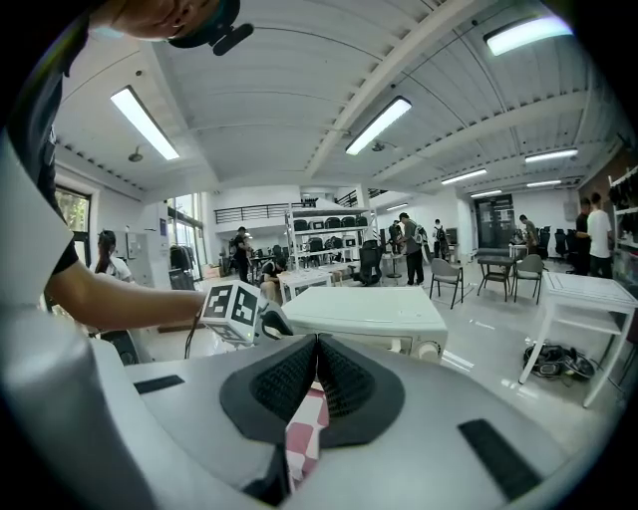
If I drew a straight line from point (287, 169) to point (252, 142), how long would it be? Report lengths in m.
I get 1.16 m.
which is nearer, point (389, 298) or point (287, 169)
Point (389, 298) is nearer.
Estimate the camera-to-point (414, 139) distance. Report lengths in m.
Around 2.06 m.
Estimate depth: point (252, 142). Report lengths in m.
Close to 1.88 m.
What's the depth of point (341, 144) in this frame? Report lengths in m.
Depth: 2.30 m.
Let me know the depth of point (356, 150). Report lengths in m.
I'd estimate 1.94 m.
